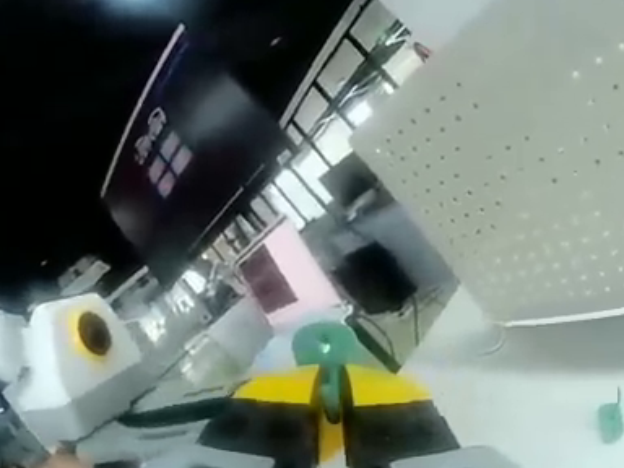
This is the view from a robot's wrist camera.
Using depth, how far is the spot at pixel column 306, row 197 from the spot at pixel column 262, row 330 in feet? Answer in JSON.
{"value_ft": 9.9}
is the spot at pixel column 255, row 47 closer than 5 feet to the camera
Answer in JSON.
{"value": false}
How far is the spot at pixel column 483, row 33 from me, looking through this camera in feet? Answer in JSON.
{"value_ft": 0.7}
